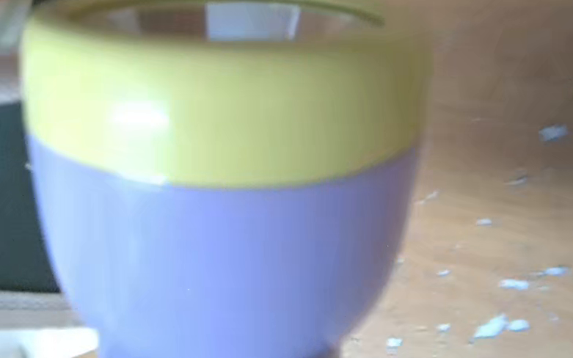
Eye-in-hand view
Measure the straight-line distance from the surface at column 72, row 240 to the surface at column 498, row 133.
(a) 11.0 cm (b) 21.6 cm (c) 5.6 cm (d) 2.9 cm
b
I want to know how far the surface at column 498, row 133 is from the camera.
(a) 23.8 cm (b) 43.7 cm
a
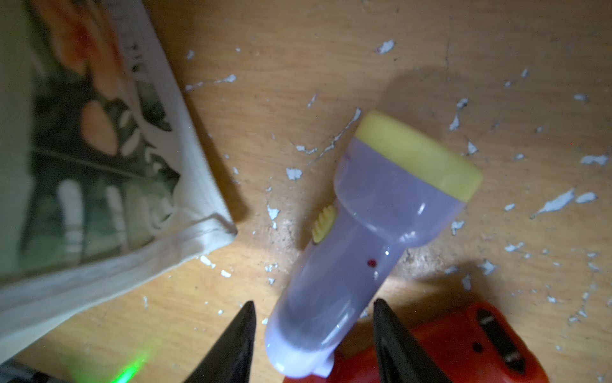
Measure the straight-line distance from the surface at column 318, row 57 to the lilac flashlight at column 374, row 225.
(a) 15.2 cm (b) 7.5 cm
b
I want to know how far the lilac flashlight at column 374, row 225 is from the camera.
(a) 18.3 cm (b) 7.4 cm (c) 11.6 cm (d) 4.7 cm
b
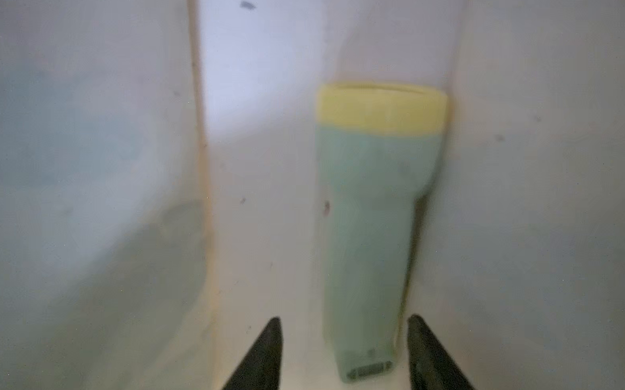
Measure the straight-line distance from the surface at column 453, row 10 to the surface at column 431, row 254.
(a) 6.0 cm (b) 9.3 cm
b
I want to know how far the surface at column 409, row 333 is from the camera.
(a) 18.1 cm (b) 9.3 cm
b
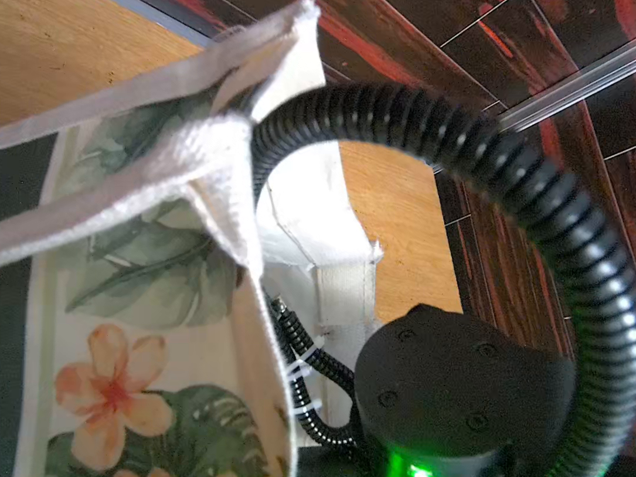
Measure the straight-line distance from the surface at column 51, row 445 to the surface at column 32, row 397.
1.5 cm
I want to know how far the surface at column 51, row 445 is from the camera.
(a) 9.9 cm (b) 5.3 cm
a
